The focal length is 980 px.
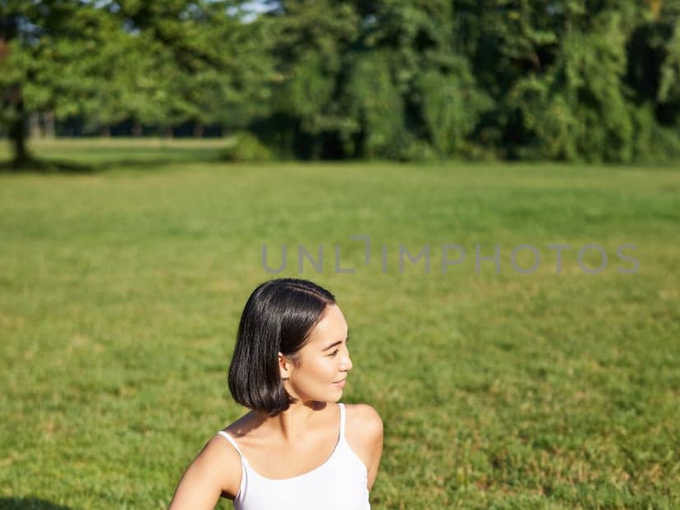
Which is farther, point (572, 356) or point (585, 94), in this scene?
point (585, 94)

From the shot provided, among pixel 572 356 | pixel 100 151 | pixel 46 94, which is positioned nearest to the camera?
pixel 572 356

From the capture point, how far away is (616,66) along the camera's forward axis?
36.7m

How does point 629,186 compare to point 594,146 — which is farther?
point 594,146

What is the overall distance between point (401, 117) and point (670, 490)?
37.0m

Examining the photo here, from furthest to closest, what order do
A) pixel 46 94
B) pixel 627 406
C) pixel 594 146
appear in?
pixel 594 146 > pixel 46 94 > pixel 627 406

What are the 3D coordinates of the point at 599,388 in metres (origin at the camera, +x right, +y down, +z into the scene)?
(1.68, 0.87, 6.19)

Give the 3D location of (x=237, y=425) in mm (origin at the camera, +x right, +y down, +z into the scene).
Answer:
(-281, 474, 2759)

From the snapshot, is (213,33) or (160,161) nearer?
(213,33)

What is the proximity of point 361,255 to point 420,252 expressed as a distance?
2.56 ft

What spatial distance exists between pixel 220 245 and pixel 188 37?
78.2 ft

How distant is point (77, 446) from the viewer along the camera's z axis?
5.42m

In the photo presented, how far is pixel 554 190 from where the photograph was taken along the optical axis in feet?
73.8

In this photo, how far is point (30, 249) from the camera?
14.5 metres

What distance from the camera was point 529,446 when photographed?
514 cm

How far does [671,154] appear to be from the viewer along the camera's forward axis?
37.9 meters

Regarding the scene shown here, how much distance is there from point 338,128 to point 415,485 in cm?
3764

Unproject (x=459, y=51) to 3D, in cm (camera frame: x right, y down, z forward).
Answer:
(502, -857, 4076)

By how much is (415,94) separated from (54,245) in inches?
1076

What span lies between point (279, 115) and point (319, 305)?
4262 centimetres

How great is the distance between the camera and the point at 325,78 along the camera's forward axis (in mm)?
42165

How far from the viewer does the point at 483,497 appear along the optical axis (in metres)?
4.49

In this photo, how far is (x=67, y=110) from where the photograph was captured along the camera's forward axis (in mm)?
32075
